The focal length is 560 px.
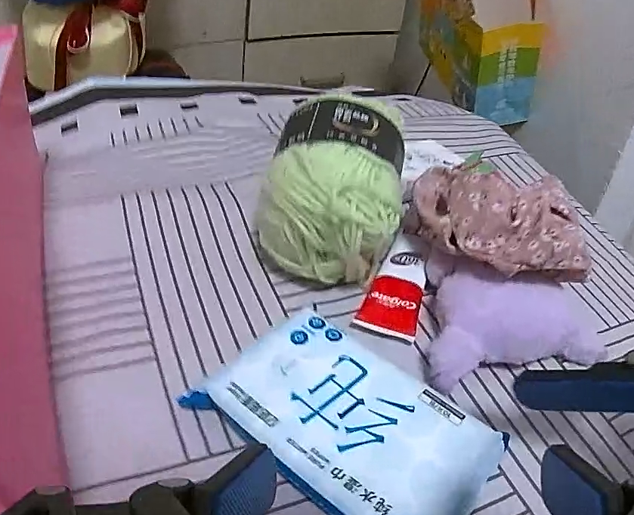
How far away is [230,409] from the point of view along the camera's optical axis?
0.715 ft

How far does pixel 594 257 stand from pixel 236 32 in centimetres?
87.4

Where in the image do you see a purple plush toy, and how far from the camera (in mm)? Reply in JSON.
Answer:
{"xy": [504, 329], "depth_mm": 258}

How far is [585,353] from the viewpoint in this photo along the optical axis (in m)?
0.27

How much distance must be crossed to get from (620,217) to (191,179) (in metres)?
0.64

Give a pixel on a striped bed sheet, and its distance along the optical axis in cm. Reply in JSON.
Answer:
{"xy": [134, 250], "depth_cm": 31.7}

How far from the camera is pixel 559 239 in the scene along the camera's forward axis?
257 mm

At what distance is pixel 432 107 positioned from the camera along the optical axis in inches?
20.60

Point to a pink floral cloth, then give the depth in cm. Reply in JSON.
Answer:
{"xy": [504, 220], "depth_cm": 26.1}

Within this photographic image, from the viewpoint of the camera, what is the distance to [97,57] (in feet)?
2.44

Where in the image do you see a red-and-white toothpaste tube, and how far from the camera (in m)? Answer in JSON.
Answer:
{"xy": [394, 299], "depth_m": 0.297}

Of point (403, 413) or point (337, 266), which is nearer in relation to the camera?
point (403, 413)

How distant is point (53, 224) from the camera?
325 millimetres

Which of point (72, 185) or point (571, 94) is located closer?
point (72, 185)

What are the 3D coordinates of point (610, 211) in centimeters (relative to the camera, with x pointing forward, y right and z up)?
(72.9, 41.6, 7.5)

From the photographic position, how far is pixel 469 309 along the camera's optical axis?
264 millimetres

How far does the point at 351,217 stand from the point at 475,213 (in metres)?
0.06

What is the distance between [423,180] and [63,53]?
2.081 ft

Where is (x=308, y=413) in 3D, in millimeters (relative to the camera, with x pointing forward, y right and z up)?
(220, -4, -62)

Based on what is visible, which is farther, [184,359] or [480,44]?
[480,44]

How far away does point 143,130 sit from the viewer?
1.416 feet
